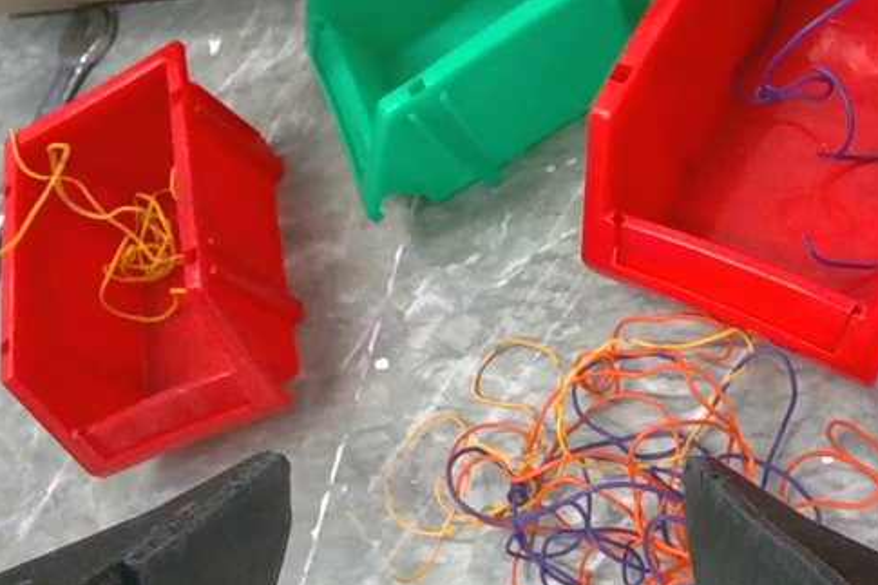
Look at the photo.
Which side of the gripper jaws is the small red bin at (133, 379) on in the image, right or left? Left.
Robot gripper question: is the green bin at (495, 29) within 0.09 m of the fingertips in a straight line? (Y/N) N.
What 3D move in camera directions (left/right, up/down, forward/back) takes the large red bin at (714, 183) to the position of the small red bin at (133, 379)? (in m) Left by 0.291 m; down by 0.084 m; forward by 0.090 m.
